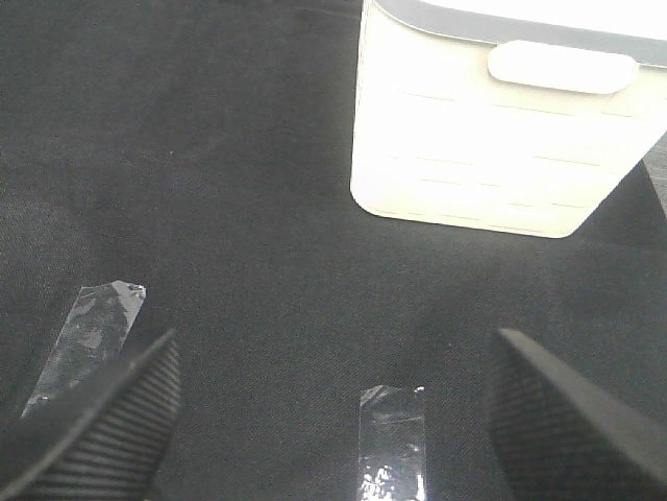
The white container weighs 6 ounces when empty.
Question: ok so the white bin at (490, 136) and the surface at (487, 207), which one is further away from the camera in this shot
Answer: The surface at (487, 207).

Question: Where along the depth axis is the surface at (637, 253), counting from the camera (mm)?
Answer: 470mm.

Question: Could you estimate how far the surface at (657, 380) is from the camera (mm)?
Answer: 394mm.

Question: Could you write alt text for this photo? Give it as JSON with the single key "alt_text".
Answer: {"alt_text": "A white slotted bin on a black surface with strips of clear tape, seen between two blurry ridged gripper fingers."}

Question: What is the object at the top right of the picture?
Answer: It is a white plastic bin or basket with slots in its side.

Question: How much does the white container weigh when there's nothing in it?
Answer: 6 ounces

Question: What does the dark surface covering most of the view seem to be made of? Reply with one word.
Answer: Fabric

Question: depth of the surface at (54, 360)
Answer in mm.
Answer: 355mm.

